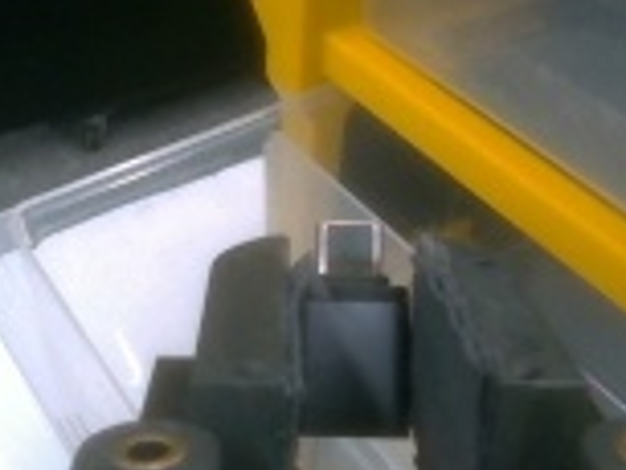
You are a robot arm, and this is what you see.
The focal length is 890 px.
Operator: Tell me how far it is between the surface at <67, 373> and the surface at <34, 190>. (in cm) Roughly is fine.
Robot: 124 centimeters
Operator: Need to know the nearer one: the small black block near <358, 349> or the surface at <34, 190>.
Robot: The small black block near <358, 349>
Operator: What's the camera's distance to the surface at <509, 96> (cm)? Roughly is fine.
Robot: 18 centimeters
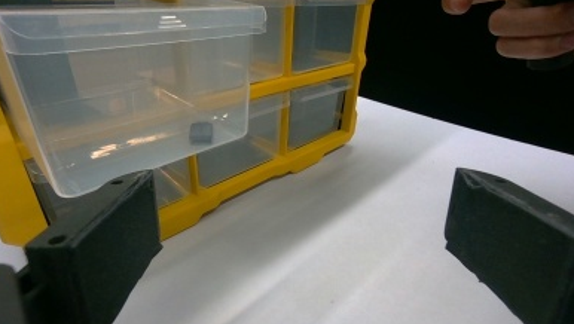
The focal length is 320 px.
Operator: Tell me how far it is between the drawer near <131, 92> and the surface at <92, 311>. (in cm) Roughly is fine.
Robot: 13 centimeters
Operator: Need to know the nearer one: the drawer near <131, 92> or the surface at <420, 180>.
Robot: The drawer near <131, 92>
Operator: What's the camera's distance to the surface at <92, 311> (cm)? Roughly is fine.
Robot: 6 centimeters
